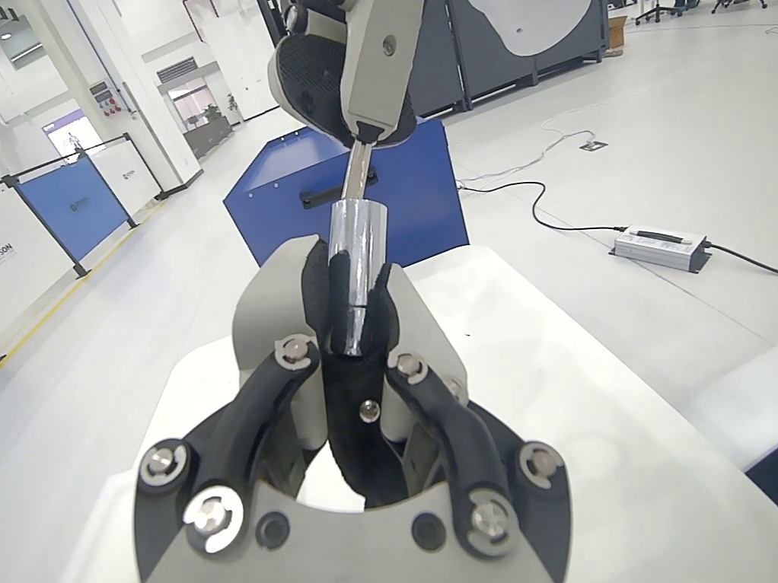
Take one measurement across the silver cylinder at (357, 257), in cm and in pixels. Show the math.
True span ≈ 5.4 cm
Opposite edges: (354, 355), (359, 199)
Span in the image = √((359 - 354)² + (355 - 199)²) = 156 px
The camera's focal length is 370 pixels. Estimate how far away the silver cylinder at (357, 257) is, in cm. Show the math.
Distance from the camera = focal length × true span / span in the image = 370 × 5.4 / 156 = 12.8 cm
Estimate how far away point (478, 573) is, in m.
0.054
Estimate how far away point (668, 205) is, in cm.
153.2
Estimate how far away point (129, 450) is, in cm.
137.7
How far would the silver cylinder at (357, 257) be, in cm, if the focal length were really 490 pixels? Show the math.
Distance from the camera = focal length × true span / span in the image = 490 × 5.4 / 156 = 17.0 cm
